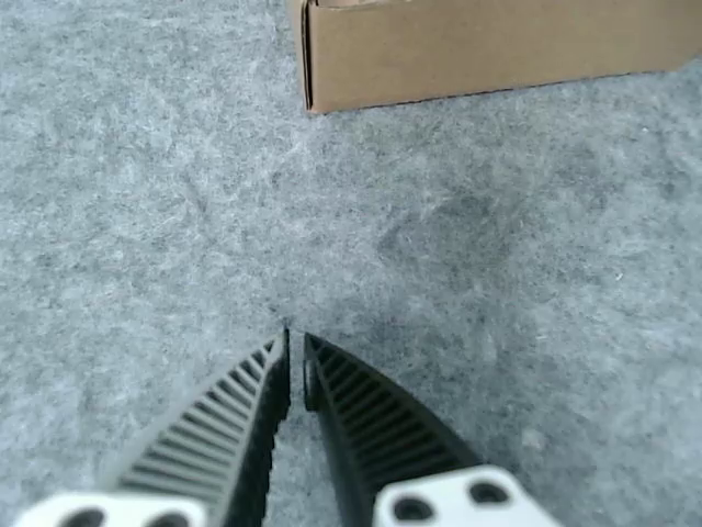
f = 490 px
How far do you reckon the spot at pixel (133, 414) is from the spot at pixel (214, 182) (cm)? 7.4 centimetres.
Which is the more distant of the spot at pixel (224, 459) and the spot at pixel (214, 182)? The spot at pixel (214, 182).
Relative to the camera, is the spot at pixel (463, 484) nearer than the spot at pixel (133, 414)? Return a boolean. True
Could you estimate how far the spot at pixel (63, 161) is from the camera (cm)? 16.3 centimetres.
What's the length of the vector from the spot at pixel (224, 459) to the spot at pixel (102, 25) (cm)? 16.3 centimetres.
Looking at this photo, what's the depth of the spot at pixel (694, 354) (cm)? 14.5 centimetres.
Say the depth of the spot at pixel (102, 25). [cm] 17.5 centimetres.
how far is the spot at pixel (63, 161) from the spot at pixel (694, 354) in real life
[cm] 20.5 centimetres.
